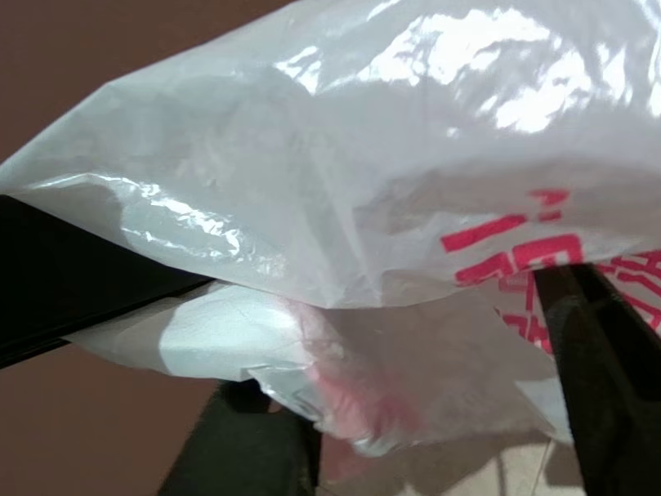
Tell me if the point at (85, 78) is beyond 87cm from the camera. no
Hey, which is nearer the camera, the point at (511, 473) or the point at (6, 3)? the point at (6, 3)
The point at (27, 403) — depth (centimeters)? approximately 47.0cm
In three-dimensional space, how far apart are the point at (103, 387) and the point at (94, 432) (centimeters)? approximately 4.4cm
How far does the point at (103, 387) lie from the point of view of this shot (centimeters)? approximately 51.5cm
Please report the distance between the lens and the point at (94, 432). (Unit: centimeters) approximately 51.8cm
